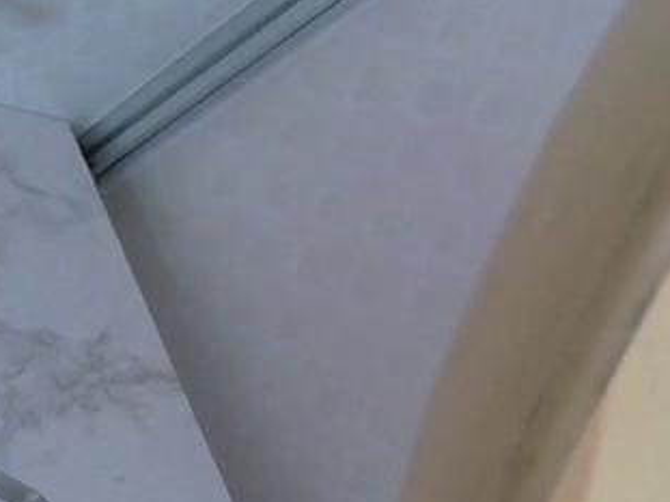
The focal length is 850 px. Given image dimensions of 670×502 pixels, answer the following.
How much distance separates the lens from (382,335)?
2.095 feet

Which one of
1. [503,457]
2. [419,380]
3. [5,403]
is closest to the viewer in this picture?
[503,457]

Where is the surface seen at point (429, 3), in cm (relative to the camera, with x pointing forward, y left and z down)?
(63.5, -7.0, -18.0)

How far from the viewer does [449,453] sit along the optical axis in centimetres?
5.9

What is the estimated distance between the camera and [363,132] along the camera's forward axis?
0.655 m

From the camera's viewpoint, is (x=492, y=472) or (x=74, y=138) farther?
(x=74, y=138)

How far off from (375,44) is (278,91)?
0.291ft

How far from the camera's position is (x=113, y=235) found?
2.227 feet

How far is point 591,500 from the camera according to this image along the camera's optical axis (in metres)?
0.103

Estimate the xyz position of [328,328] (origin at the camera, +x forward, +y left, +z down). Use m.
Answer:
(0.659, 0.004, 0.061)

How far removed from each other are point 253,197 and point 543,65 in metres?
0.250

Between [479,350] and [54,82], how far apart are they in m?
0.642

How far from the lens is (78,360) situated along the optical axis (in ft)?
1.884

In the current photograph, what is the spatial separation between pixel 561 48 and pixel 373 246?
19.5cm

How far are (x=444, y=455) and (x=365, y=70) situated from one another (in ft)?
2.020

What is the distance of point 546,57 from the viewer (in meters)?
0.593

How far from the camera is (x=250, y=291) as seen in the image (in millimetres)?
692

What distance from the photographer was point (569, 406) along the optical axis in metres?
0.049

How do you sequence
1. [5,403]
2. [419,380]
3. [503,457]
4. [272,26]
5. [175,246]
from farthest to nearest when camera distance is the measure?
1. [175,246]
2. [272,26]
3. [419,380]
4. [5,403]
5. [503,457]

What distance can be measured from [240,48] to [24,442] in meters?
0.340

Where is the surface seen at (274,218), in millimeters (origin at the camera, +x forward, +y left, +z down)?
(686, 47, -24)

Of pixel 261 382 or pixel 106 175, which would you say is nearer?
pixel 261 382
